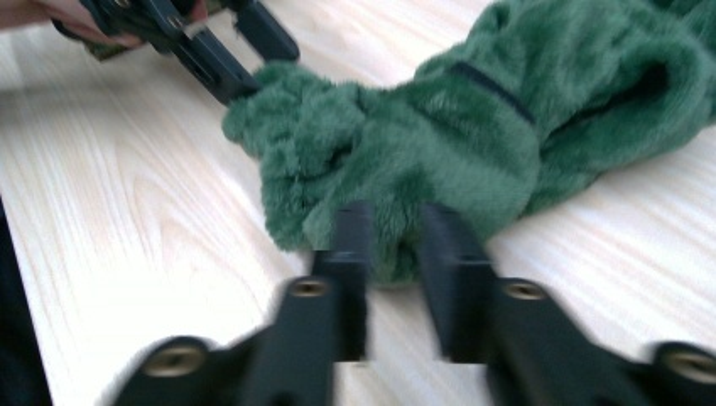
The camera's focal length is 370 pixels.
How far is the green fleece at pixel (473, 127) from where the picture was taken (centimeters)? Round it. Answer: It's 15 centimeters away.
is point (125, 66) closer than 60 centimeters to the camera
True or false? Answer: True.
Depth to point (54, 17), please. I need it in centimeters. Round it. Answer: Its depth is about 24 centimeters.
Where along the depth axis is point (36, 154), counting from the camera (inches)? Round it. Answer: Maybe 9 inches.
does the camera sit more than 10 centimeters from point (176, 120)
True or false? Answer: True.
